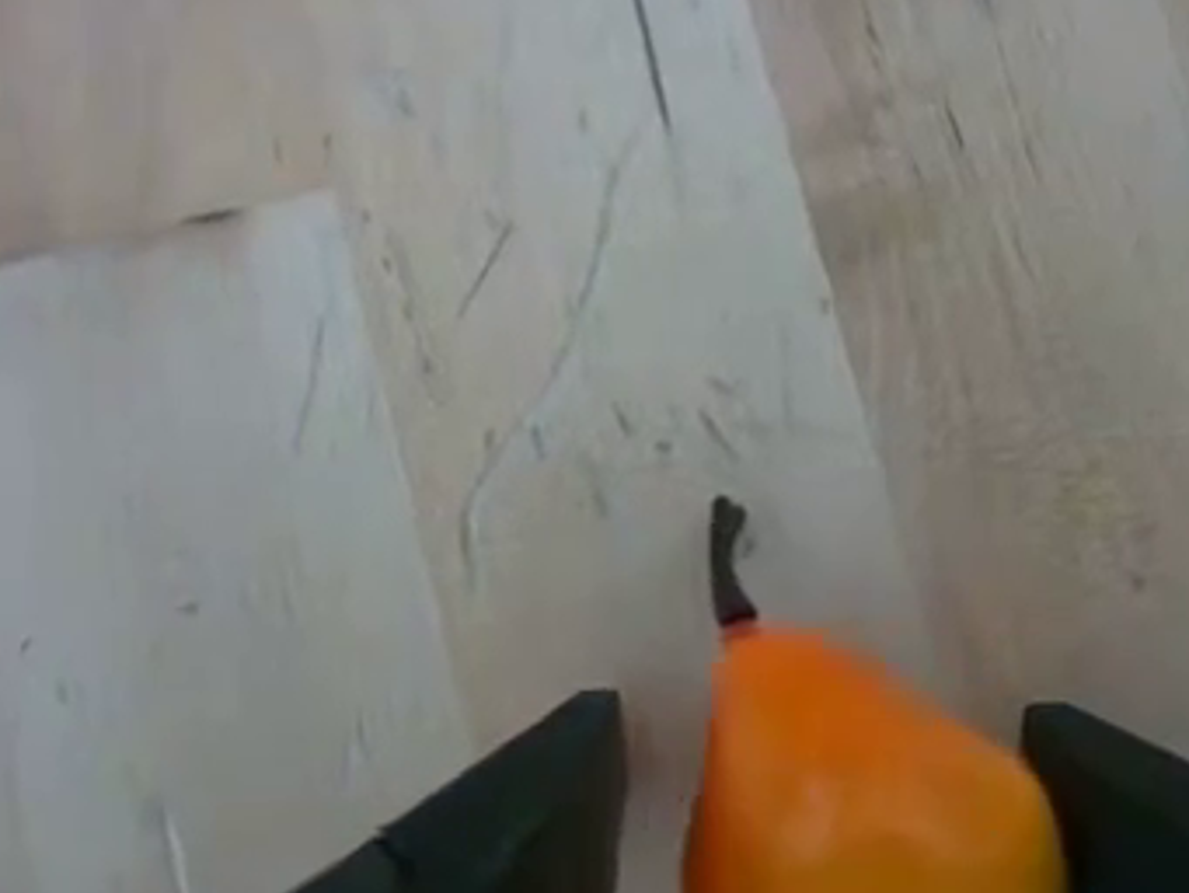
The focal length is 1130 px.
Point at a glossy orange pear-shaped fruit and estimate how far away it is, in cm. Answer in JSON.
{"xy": [859, 831], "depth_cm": 8.5}
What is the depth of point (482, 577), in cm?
11.0
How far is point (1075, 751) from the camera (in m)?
0.093
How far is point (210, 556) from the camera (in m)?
0.109
